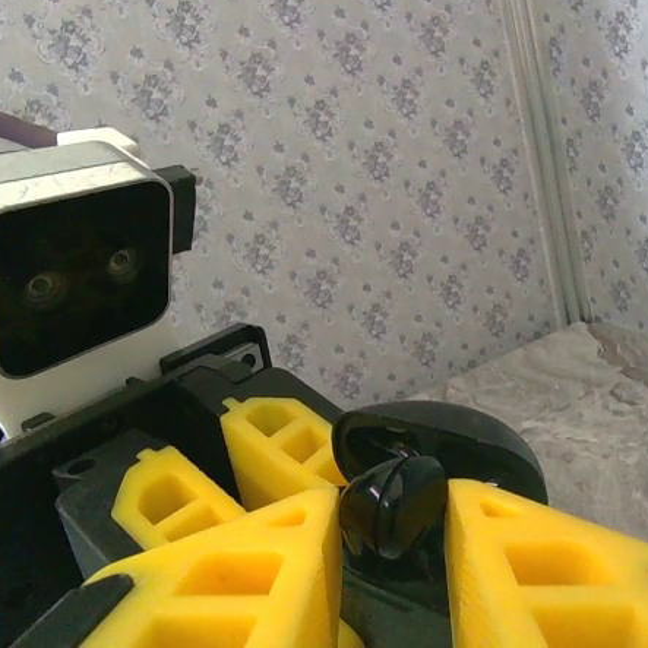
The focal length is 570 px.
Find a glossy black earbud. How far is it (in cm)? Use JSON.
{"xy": [394, 502], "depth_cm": 8.4}
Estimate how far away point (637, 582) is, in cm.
6.1
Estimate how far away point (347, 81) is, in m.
0.686
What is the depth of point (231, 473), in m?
0.141
